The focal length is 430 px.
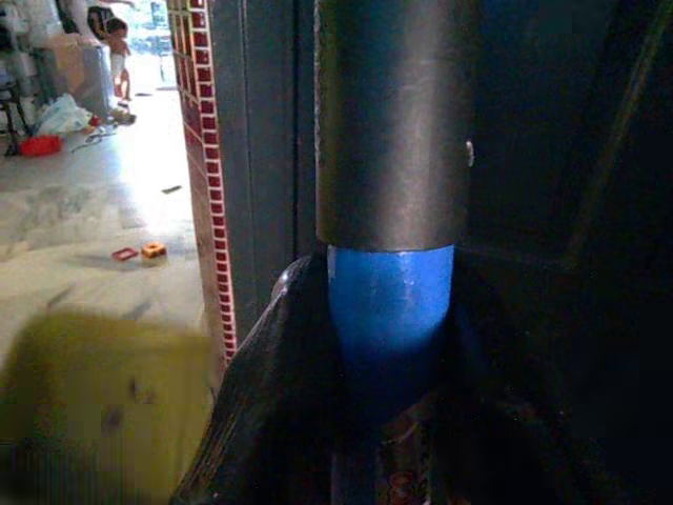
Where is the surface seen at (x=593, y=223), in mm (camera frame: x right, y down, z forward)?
(289, -28, 481)

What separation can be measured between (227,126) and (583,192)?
0.42 m

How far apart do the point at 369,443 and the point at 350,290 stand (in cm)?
2.8

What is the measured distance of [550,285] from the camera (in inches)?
20.96

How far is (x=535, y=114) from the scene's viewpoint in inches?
17.87

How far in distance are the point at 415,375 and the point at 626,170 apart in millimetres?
486

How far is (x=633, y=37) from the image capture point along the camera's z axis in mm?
396

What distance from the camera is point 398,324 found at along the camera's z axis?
2.58 inches

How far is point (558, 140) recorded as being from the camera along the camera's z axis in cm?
45.7

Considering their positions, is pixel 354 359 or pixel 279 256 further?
pixel 279 256

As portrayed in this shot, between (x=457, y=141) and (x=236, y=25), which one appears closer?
(x=457, y=141)

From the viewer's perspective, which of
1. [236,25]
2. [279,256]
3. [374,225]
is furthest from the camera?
[279,256]

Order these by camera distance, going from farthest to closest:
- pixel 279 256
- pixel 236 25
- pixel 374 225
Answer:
pixel 279 256 → pixel 236 25 → pixel 374 225

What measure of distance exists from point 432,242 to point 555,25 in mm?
456

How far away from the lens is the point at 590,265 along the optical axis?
504 mm

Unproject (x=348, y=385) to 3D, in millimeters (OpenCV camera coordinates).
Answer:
(2, 23, 71)

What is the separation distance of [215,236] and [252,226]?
5.5cm

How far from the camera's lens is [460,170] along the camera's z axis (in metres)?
0.06

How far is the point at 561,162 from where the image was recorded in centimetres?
46.6

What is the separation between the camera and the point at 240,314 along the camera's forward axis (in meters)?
0.67

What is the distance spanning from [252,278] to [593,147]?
46.9cm

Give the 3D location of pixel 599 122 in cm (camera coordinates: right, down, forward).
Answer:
(26.8, -12.9, 43.6)

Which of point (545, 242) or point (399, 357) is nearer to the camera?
point (399, 357)
